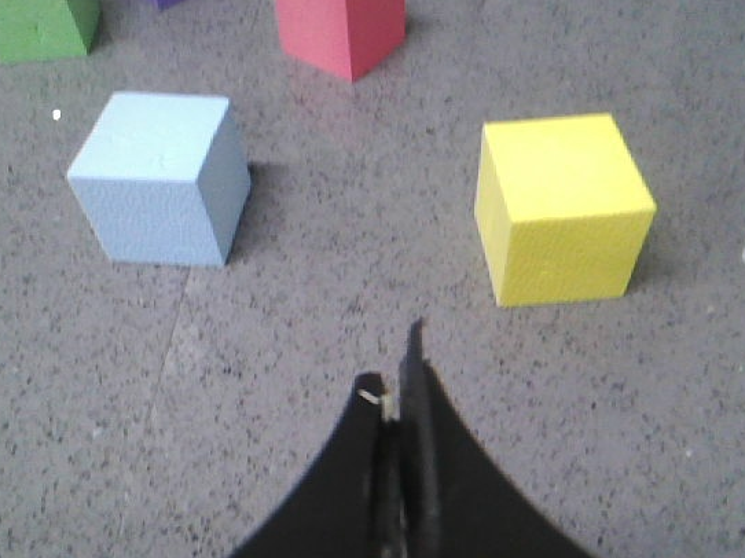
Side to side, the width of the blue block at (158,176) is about 0.092 metres.
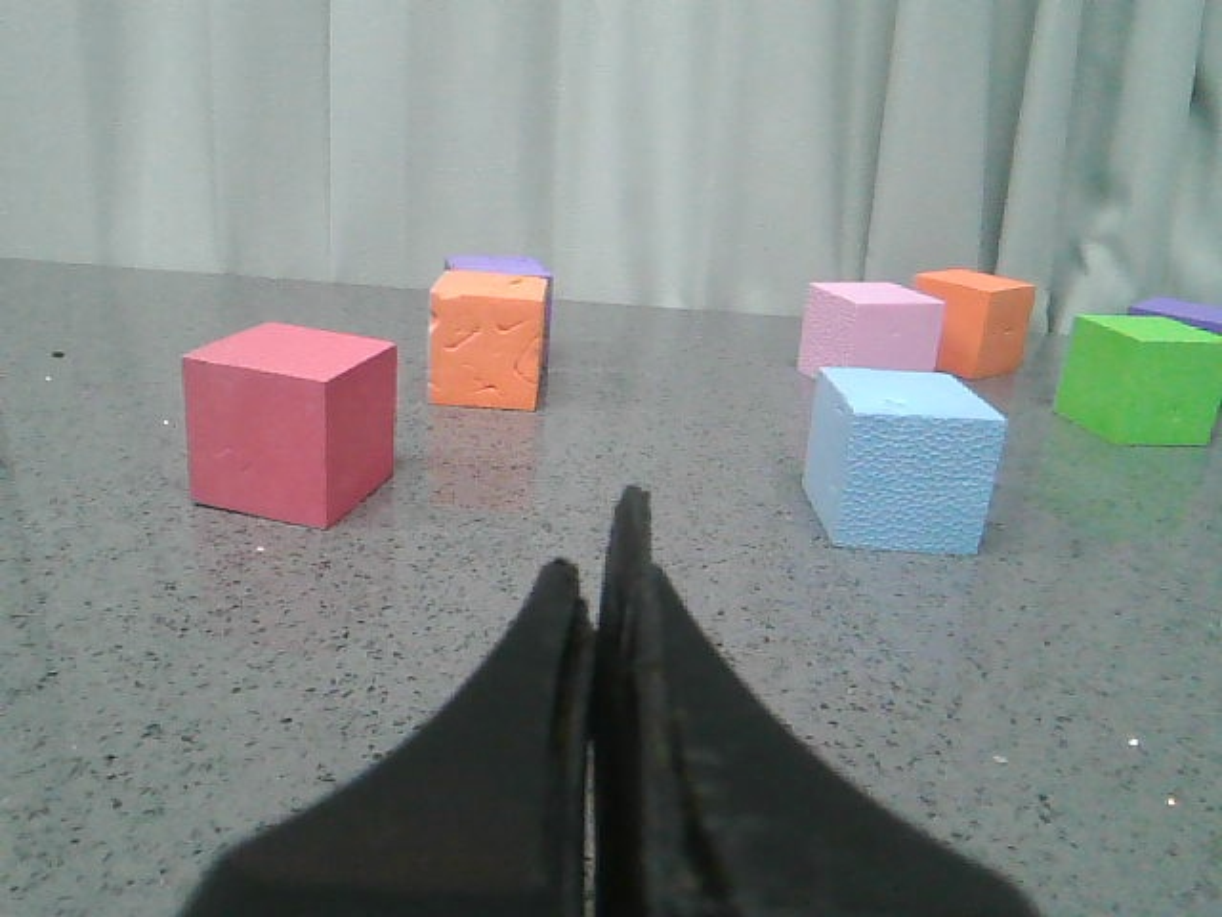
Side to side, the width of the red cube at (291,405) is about 0.080 metres.
